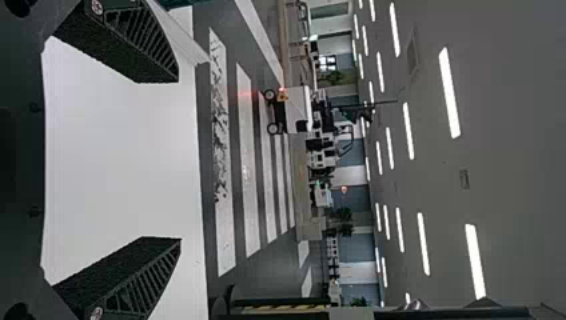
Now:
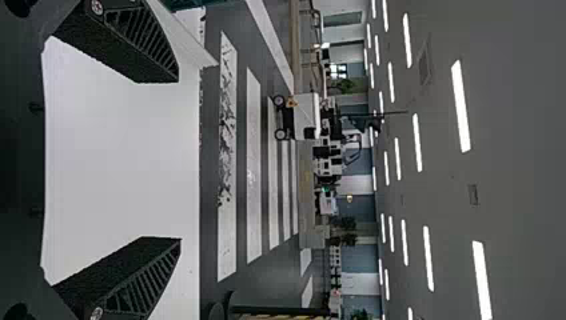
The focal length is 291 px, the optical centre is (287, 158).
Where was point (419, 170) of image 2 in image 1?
[412, 157]
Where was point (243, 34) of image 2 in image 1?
[231, 29]
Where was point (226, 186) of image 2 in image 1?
[222, 182]
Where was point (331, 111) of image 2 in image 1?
[322, 103]
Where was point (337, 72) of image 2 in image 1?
[326, 64]
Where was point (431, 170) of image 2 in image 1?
[423, 157]
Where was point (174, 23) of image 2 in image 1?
[169, 21]
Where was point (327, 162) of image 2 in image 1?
[320, 154]
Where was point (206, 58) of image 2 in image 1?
[200, 55]
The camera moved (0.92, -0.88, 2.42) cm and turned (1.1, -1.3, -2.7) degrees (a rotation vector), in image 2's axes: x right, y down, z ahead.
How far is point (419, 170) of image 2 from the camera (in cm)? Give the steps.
In image 1: (412, 157)
Lens distortion: small
Corrected for the turn = (412, 157) rotated by (-1.1, 1.3, 2.7) degrees = (420, 169)
Parallax in x = 420 - 419 = 1 px, too small to triangulate
Depth by eye ≈ 622.6 cm
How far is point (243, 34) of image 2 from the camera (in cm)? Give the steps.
In image 1: (231, 29)
Lens distortion: small
Corrected for the turn = (231, 29) rotated by (-1.1, 1.3, 2.7) degrees = (244, 34)
Parallax in x = 244 - 243 = 1 px, too small to triangulate
Depth by eye ≈ 337.2 cm
